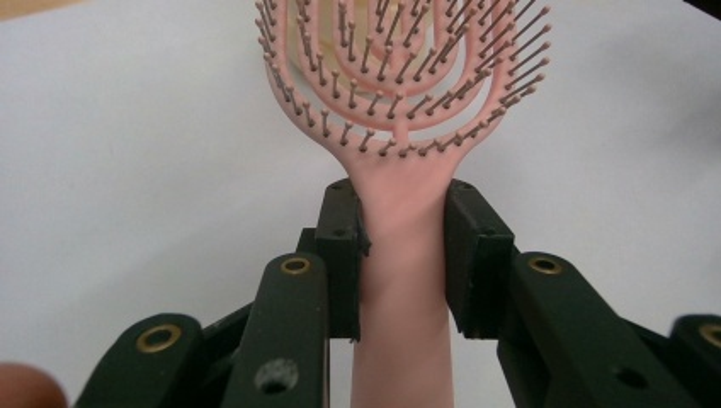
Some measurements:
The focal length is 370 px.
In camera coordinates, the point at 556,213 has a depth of 22.5 cm.
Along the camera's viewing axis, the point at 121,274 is 17.2 cm out.
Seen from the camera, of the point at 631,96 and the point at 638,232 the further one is the point at 631,96.
